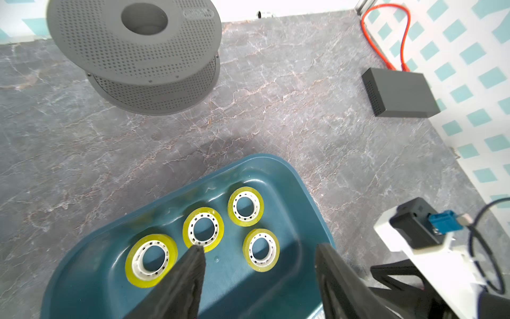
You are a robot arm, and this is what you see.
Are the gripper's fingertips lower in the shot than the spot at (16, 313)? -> No.
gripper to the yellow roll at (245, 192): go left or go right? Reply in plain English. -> To center on the yellow roll at (245, 192), the arm must translate left.
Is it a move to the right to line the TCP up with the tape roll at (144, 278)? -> no
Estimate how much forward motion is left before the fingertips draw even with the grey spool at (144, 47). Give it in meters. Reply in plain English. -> In the pointing direction, the distance still to close between the jaws and the grey spool at (144, 47) is 0.189 m.
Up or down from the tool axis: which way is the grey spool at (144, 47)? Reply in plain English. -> To aim directly at the grey spool at (144, 47), the end effector must shift, in its own frame, up.
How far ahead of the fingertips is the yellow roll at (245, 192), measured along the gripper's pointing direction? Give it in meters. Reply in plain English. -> Along the gripper's pointing direction, the yellow roll at (245, 192) lies ahead of the fingertips by 0.133 m.
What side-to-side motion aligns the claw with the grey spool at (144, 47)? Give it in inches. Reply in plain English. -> Compared with the fingertips, the grey spool at (144, 47) sits off to the side by 5.5 in left.
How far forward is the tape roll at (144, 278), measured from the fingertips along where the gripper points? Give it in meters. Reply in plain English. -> The approach depth from the fingertips to the tape roll at (144, 278) is about 0.051 m.
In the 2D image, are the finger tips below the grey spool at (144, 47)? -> Yes.
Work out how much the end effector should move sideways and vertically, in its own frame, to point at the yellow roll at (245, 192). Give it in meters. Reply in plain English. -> The in-plane displacement from the gripper axis to the yellow roll at (245, 192) amounts to 0.016 m left and 0.065 m down.
